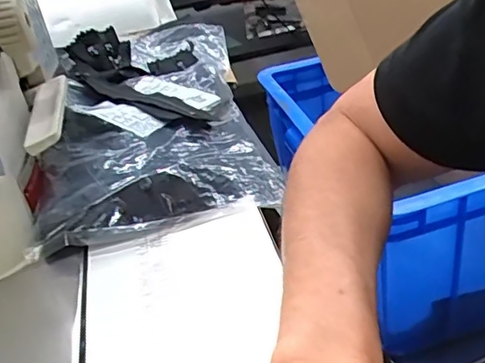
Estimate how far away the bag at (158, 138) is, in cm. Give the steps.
Opposite edges: (42, 166), (280, 168)
Actual size: about 21.6 cm
Size in the image = sqrt((280 - 42)^2 + (168 - 166)^2) = 238 px
Focal length: about 550 px
Depth = focal length * actual size / size in the image = 550 * 21.6 / 238 = 49.9 cm
